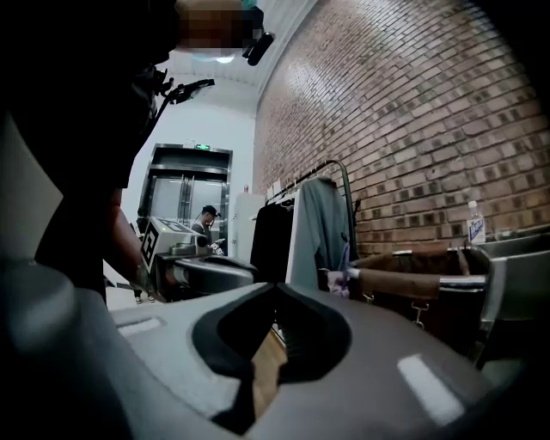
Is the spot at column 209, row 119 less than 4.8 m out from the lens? yes
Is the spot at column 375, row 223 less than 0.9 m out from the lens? yes
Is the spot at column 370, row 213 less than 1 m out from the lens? yes
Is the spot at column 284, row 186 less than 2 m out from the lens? yes
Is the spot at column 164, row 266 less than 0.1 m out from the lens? no
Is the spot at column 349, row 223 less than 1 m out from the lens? yes
